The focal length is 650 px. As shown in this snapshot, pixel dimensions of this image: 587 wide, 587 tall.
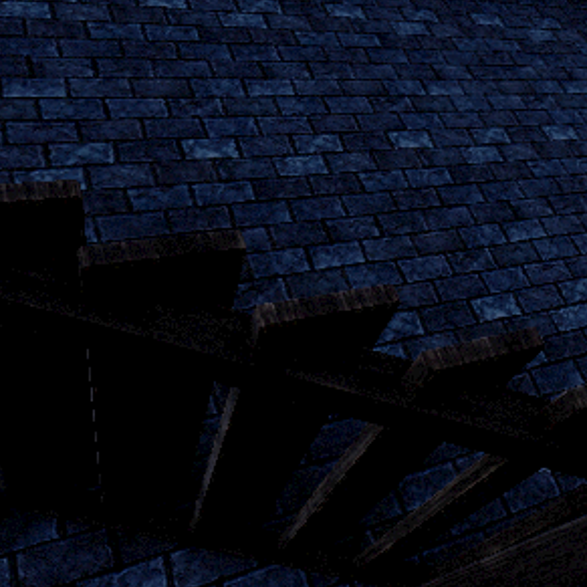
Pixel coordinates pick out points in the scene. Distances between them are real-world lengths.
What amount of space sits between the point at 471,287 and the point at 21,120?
2917mm

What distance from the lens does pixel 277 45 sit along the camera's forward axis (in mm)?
5022

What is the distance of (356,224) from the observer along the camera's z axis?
4205mm

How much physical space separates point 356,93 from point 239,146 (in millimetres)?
1149

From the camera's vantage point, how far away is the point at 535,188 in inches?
188

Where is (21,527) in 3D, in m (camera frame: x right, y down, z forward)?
(-1.09, 0.96, 2.94)

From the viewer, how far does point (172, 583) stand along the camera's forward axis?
115 inches

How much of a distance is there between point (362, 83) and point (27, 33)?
2.30m

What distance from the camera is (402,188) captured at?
176 inches

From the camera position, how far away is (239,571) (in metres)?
2.98

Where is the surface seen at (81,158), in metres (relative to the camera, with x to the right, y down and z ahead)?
(-1.20, -0.81, 4.05)

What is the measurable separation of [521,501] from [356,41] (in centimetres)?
381

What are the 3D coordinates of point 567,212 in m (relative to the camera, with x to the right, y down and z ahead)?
(2.14, -0.64, 4.71)

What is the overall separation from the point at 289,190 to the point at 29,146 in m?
1.51

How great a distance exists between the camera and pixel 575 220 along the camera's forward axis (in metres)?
4.68

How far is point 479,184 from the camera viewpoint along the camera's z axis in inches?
184

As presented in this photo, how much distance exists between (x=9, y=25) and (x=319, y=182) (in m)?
2.24

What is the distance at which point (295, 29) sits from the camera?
5185mm
